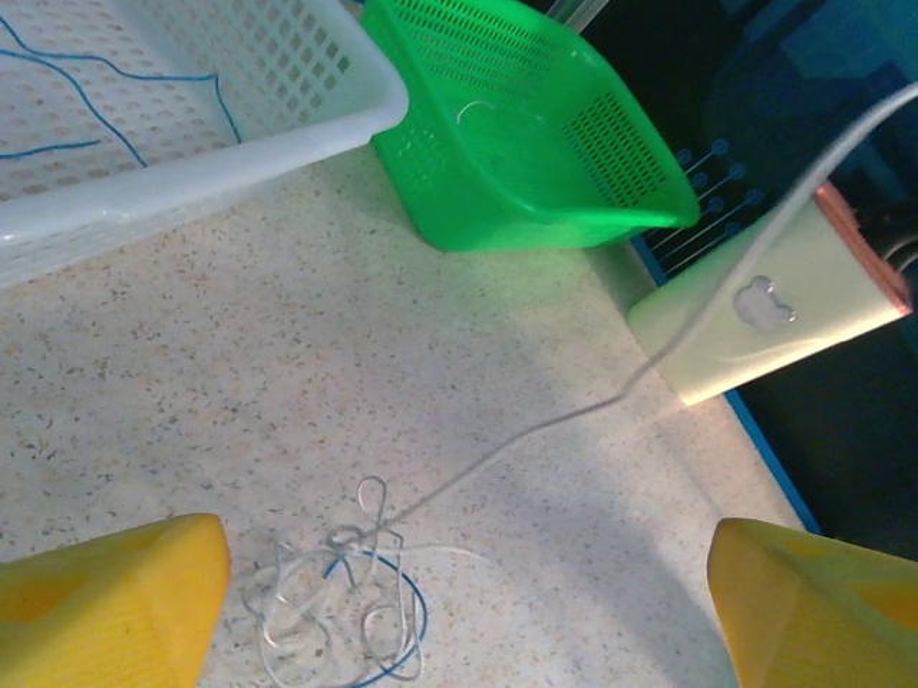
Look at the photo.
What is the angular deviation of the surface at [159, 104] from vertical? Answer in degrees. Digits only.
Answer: 89
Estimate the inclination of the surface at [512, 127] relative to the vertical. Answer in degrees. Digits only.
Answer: 89
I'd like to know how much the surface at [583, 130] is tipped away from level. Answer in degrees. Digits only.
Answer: 82
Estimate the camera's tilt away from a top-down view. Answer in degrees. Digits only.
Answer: 49
